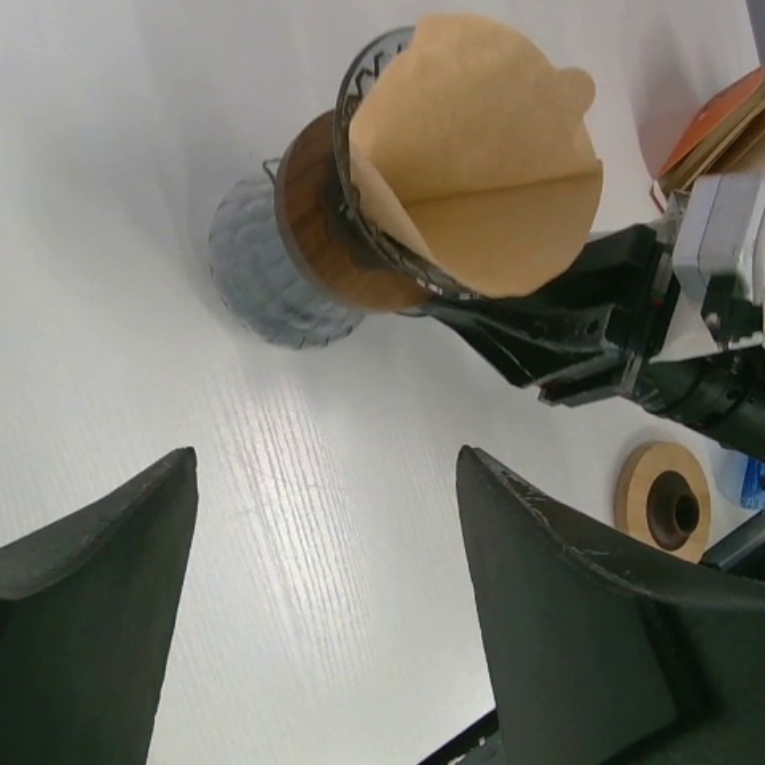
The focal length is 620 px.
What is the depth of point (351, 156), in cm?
21.6
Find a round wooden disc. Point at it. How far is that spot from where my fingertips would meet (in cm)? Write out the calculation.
Where the fingertips would meet: at (325, 461), depth ≈ 14.9 cm
Round wooden disc: at (322, 247), depth ≈ 27.9 cm
Ahead = object depth − fingertip depth = 27.9 − 14.9 = 13.0 cm
Right of the fingertips ≈ -0.3 cm
Down from the fingertips ≈ -8.0 cm
Distance = √(ahead² + right² + down²) = √(13.0² + (-0.3)² + (-8.0)²) = 15.3 cm
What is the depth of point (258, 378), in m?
0.38
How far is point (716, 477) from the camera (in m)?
0.60
